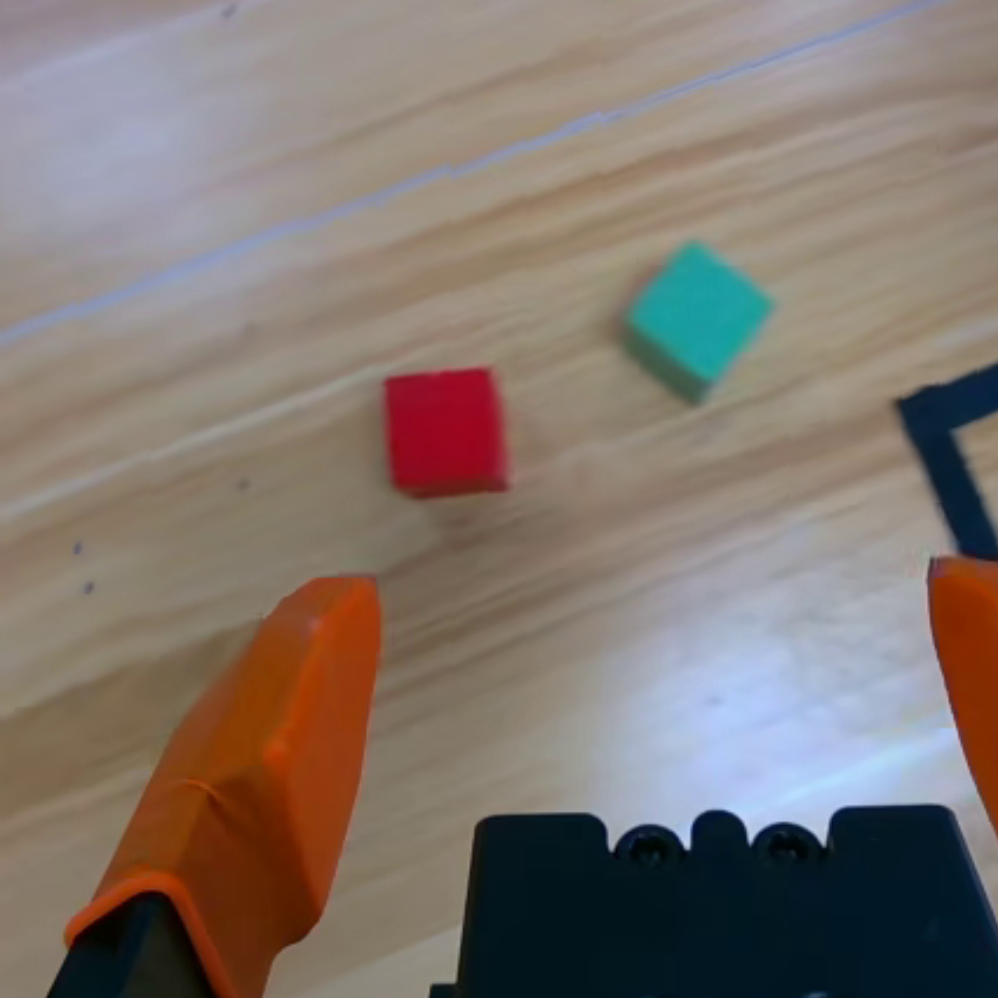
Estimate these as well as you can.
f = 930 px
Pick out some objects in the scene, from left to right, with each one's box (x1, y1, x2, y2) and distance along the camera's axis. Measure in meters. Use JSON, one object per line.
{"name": "red cube", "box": [385, 369, 507, 498], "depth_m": 0.328}
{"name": "green cube", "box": [627, 242, 773, 404], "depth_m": 0.336}

